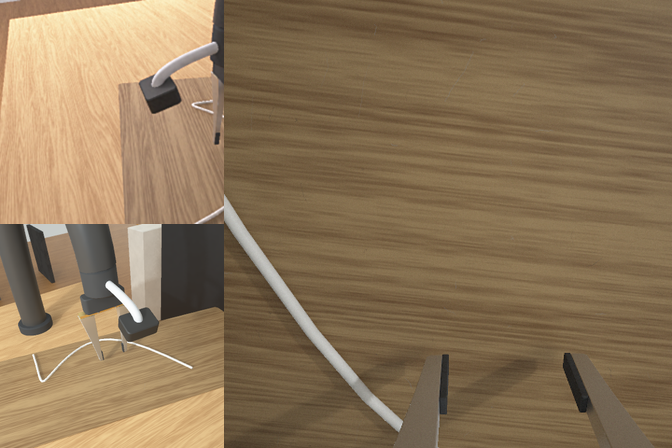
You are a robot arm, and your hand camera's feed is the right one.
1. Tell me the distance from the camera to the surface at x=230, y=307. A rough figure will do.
Looks like 0.15 metres.
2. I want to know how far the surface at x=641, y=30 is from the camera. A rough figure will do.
It's roughly 0.11 metres from the lens.
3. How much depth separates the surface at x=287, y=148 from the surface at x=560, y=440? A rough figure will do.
Around 0.03 metres, I think.
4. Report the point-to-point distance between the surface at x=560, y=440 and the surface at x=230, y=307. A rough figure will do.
Estimated: 0.16 metres.
